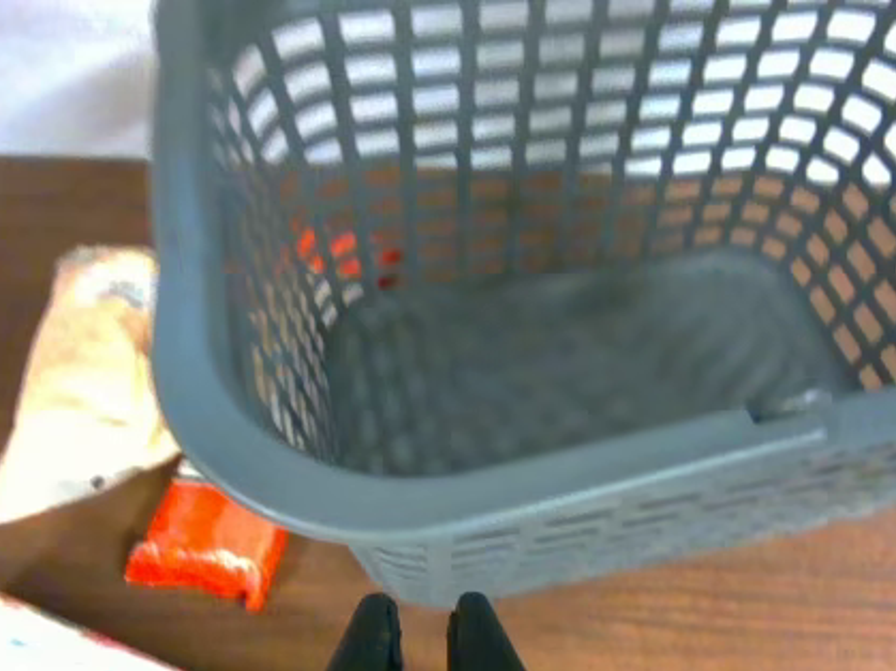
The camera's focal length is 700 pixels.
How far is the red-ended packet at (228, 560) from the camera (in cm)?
43.8
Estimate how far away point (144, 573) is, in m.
0.42
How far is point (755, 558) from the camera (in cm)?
45.3
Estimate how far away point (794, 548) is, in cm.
45.7
